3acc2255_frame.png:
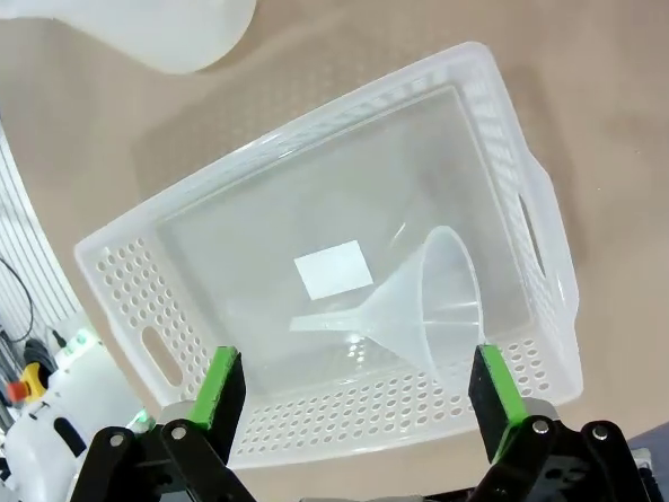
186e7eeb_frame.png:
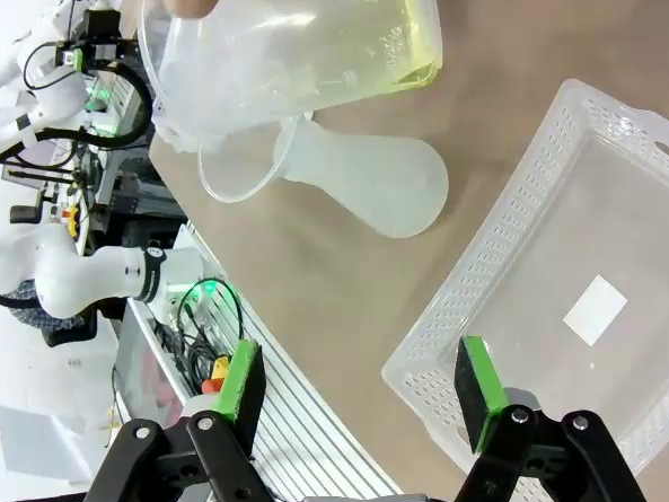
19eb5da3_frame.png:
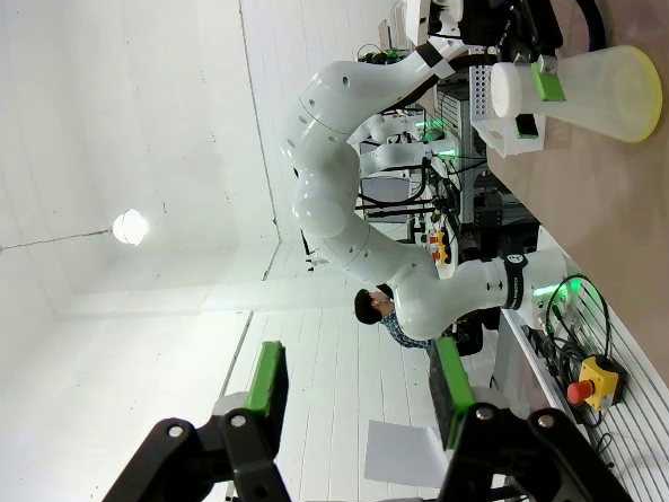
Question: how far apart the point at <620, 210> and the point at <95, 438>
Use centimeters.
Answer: 332.2 centimetres.

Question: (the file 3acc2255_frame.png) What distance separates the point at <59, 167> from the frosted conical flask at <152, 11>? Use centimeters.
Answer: 17.5 centimetres.

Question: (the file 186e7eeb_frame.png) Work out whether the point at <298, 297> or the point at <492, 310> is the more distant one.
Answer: The point at <298, 297>.

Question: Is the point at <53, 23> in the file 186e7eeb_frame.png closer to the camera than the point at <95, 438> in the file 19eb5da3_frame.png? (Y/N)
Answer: Y.

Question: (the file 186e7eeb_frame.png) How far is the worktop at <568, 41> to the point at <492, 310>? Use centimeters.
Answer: 27.5 centimetres.

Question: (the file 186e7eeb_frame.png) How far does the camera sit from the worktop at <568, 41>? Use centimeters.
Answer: 31.4 centimetres.

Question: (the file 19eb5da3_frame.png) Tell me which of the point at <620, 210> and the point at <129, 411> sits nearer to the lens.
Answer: The point at <620, 210>.

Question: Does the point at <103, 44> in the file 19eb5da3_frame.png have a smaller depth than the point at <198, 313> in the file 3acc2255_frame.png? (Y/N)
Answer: N.

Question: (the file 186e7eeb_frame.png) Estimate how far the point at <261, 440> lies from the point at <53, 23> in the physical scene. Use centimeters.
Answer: 83.5 centimetres.

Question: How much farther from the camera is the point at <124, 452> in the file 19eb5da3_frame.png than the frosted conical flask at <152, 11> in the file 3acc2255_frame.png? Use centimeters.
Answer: 212.0 centimetres.

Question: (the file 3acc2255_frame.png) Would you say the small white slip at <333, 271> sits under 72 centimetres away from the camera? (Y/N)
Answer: Y.

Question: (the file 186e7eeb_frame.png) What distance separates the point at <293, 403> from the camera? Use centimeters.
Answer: 70.7 centimetres.

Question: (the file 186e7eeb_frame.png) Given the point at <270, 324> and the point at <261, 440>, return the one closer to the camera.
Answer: The point at <270, 324>.

